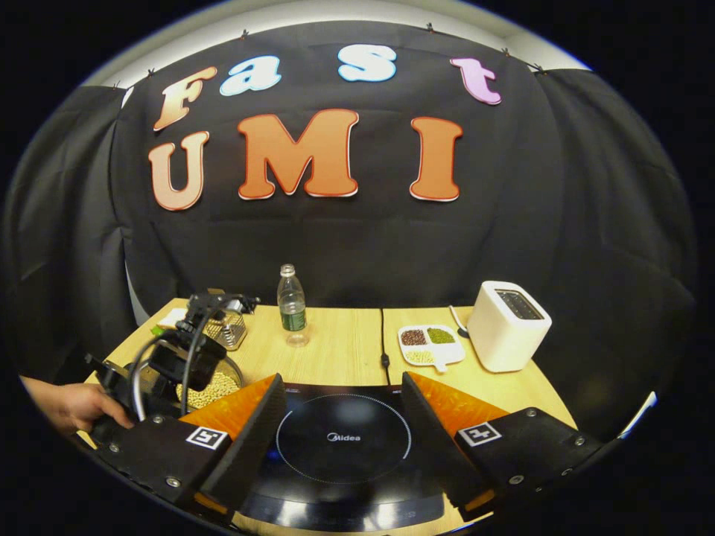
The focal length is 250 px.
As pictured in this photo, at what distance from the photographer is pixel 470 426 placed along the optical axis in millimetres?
71

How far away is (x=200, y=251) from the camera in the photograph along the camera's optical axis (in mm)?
653

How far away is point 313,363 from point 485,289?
452 mm

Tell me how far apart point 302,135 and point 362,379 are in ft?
2.229

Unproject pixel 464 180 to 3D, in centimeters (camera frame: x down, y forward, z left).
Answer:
(-28.9, 60.7, -31.6)

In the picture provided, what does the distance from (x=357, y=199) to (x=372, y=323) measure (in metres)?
0.390

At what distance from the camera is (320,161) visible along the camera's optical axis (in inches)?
22.07

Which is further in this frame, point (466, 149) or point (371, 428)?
point (466, 149)

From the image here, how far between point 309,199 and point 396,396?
1.843 feet

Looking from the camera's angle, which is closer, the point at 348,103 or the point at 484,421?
the point at 484,421

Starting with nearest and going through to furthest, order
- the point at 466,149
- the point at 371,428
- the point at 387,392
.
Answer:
the point at 371,428 < the point at 387,392 < the point at 466,149

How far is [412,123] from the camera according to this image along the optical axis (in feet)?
1.733

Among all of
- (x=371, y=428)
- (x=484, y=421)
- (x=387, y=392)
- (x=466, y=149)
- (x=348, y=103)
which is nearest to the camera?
(x=484, y=421)

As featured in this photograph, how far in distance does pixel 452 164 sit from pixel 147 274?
113.6cm

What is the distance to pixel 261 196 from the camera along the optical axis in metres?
0.589

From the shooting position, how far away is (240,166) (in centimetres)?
54.9

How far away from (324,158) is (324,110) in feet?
0.538

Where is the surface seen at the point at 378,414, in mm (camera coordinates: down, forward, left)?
(264, 315, -39)

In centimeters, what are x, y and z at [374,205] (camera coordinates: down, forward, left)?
(-19.3, 62.8, -4.7)

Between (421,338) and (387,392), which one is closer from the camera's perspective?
(387,392)

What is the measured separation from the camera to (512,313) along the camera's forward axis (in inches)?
15.93

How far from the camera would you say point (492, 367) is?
415 millimetres

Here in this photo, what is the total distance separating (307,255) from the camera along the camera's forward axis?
679 millimetres
